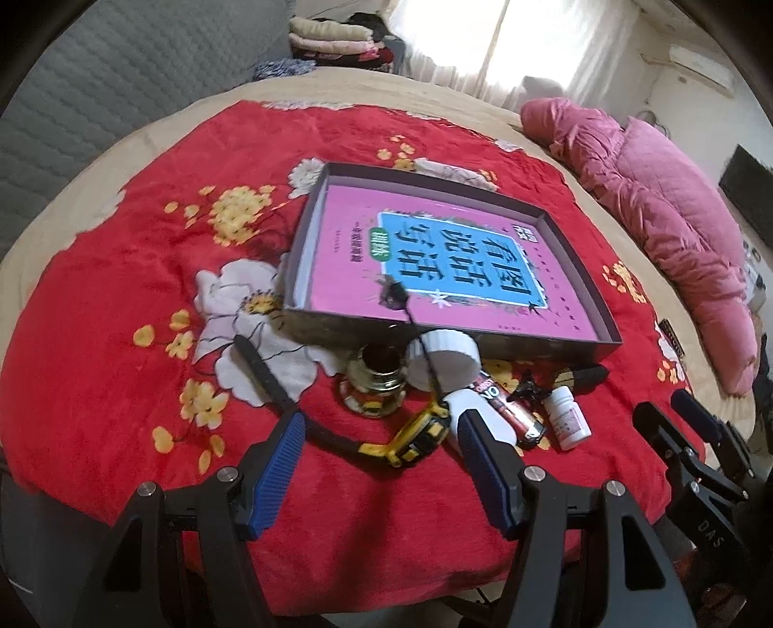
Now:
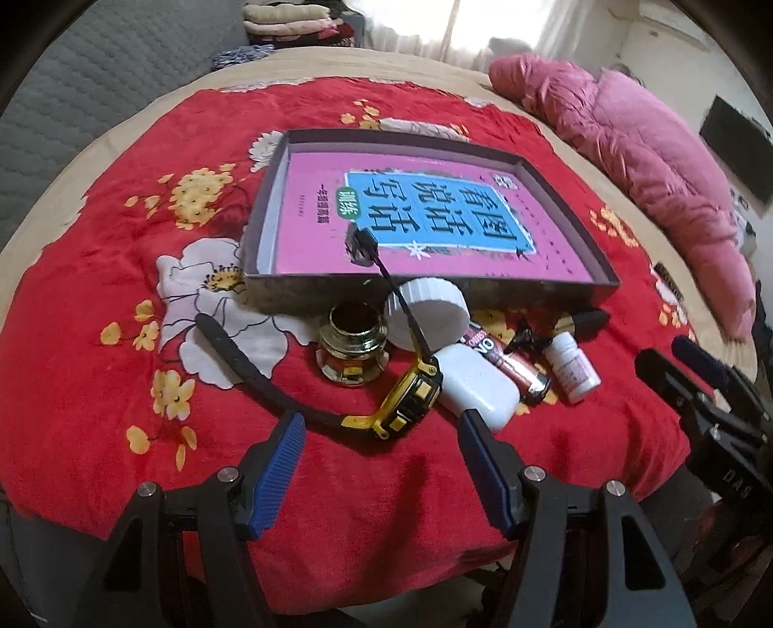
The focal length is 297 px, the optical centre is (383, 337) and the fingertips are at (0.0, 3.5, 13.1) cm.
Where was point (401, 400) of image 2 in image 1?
[415, 435]
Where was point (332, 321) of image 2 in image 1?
[360, 360]
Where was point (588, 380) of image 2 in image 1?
[580, 431]
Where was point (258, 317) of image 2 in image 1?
[292, 345]
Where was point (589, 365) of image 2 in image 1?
[582, 418]
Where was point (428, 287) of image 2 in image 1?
[447, 339]
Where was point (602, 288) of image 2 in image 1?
[605, 346]
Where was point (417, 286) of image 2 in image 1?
[437, 336]
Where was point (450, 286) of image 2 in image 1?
[466, 339]
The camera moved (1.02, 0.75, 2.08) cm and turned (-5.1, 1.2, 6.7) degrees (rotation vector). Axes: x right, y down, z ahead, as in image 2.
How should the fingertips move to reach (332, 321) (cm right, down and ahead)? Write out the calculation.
In image 1: (360, 360)
Lens distortion: small
With the camera's turn undone = (360, 360) rotated by (5.1, -1.2, -6.7) degrees = (355, 336)
Parallax in x = 355 − 332 = 23 px
Pixels from centre = 355 − 383 = -28 px
Depth = (focal length × move right − pixels from centre × move ahead) ÷ parallax = (297 × 1.02 − (-28) × 2.08) ÷ 23 = (302.94 − (-58.24)) ÷ 23 = 361.18 ÷ 23 = 15.7 cm
Right of the camera = (x − centre x) × depth ÷ focal length = (332 − 383) × 15.7 ÷ 297 = -2.7 cm
Down from the camera = (y − centre y) × depth ÷ focal length = (321 − 337) × 15.7 ÷ 297 = -0.8 cm
From the fingertips = (right, down, depth) − fingertips = (-2.7, -0.8, 15.7) − (0.0, 3.5, 13.1) = (-2.7, -4.3, 2.6) cm
Between the fingers? no
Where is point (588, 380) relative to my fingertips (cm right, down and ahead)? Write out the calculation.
In image 1: (580, 431)
Lens distortion: too large to triangulate
Depth ≈ 16.3 cm
Right of the camera ≈ 13.7 cm
Down from the camera ≈ 2.9 cm
From the fingertips = (right, down, depth) − fingertips = (13.7, 2.9, 16.3) − (0.0, 3.5, 13.1) = (13.7, -0.6, 3.2) cm
Between the fingers? no
